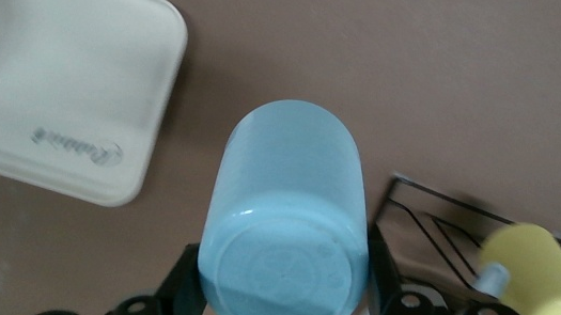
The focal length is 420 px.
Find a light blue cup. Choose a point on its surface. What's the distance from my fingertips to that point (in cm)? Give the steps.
Where the fingertips would meet: at (287, 261), depth ≈ 16.4 cm
Light blue cup: at (282, 255), depth ≈ 13.2 cm
Ahead = object depth - fingertip depth = 13.2 - 16.4 = -3.2 cm
Right of the fingertips ≈ 0.1 cm
Down from the fingertips ≈ -1.4 cm
Straight-line distance = √(ahead² + right² + down²) = √((-3.2)² + 0.1² + (-1.4)²) = 3.5 cm
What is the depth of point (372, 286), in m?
0.134
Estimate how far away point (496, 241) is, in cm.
38.6
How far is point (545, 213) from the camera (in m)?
0.471
